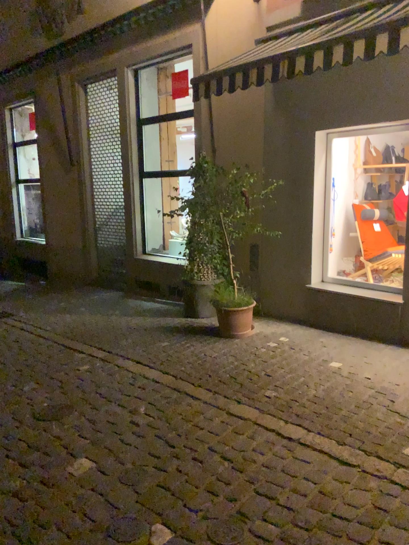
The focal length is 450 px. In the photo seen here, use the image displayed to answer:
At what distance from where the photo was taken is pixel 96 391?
379cm

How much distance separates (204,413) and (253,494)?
97 cm

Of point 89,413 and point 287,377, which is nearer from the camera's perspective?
point 89,413

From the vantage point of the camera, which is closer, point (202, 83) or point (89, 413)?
point (89, 413)

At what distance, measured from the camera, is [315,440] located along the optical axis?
9.67 feet

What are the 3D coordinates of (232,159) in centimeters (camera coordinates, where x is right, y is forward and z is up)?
(31, 499, 118)

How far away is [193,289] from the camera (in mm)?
4992

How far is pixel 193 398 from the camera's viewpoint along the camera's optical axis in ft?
11.9

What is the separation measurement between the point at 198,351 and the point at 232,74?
8.81 ft

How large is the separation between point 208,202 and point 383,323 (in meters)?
2.19

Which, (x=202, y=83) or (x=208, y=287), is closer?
(x=202, y=83)

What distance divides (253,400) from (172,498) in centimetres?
125

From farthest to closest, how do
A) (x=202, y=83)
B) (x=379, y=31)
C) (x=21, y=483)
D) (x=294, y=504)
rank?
(x=202, y=83), (x=379, y=31), (x=21, y=483), (x=294, y=504)

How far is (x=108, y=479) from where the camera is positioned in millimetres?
2615

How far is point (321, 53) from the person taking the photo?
343 centimetres

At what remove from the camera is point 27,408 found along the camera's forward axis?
11.5 feet

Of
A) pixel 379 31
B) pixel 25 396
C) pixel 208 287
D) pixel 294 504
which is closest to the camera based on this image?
pixel 294 504

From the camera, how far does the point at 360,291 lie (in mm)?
4879

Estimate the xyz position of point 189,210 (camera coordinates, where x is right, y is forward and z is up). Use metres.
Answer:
(-0.14, 4.62, 0.57)

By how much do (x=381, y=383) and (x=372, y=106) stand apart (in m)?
2.70

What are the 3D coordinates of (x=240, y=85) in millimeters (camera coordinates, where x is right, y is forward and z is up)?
(333, 4070, 1630)

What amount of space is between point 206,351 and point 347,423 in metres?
1.79

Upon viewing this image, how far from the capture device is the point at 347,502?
238cm
